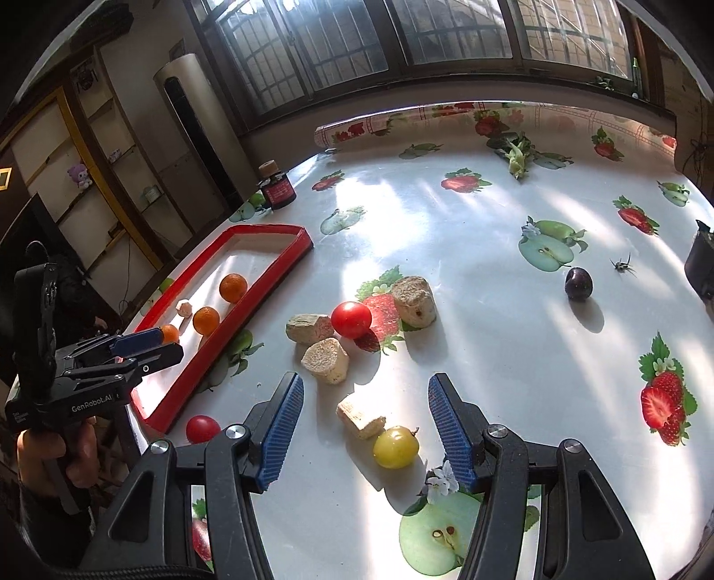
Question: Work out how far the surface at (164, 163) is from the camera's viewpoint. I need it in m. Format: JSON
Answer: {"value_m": 1.436}

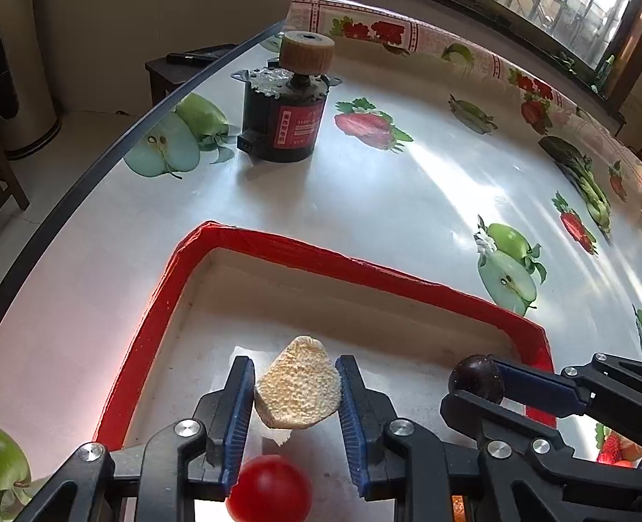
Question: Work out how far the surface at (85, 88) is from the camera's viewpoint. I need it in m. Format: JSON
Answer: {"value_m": 1.238}

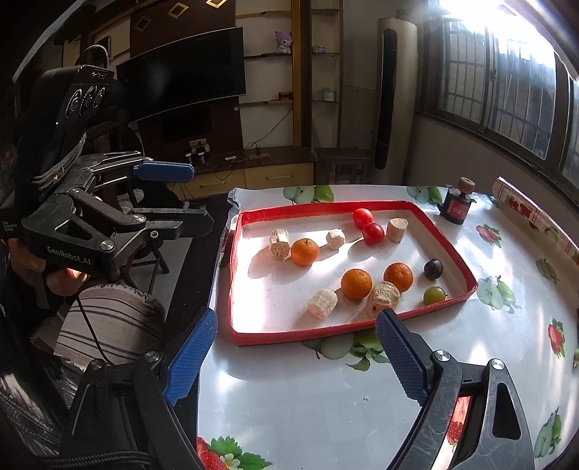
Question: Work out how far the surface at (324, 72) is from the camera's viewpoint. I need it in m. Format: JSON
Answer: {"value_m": 1.512}

